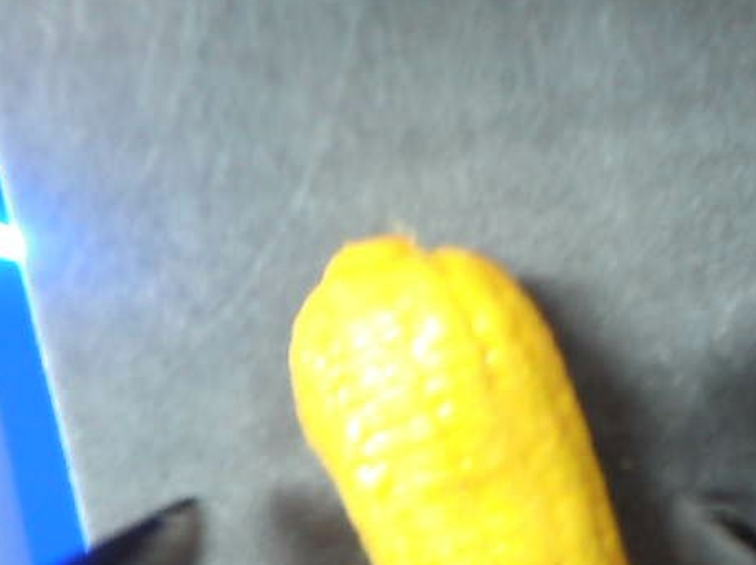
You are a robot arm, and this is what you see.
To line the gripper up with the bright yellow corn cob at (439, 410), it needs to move 0.3 centimetres left.
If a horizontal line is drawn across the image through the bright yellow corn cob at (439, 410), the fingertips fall below it.
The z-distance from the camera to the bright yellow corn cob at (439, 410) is 10.8 centimetres.
